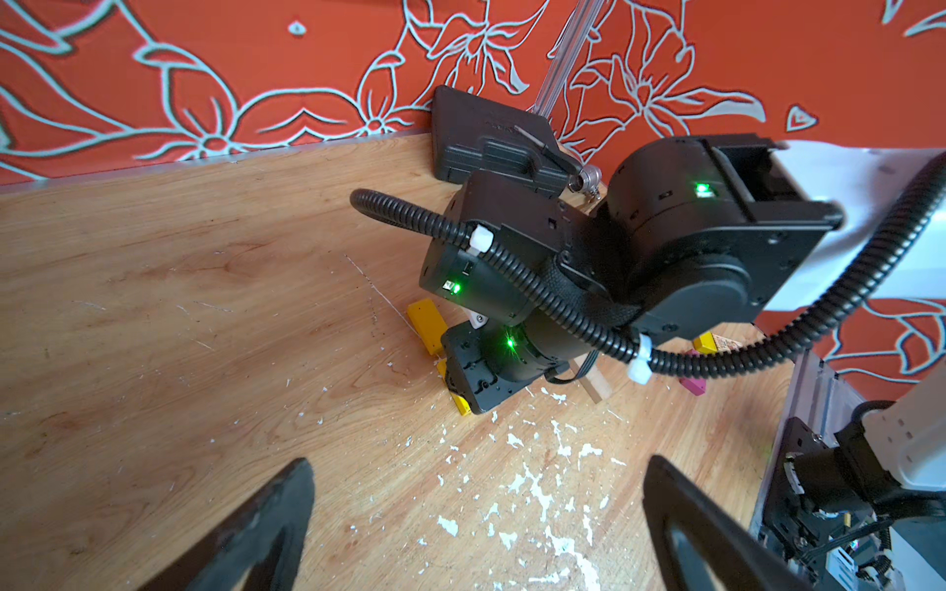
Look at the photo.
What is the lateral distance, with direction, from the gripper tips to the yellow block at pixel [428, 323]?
left: 0.057 meters

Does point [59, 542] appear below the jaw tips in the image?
yes

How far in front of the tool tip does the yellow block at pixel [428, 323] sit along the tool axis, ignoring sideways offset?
around 0.258 meters

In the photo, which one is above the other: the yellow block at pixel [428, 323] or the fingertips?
the yellow block at pixel [428, 323]

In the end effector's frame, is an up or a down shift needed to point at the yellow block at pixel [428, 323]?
down

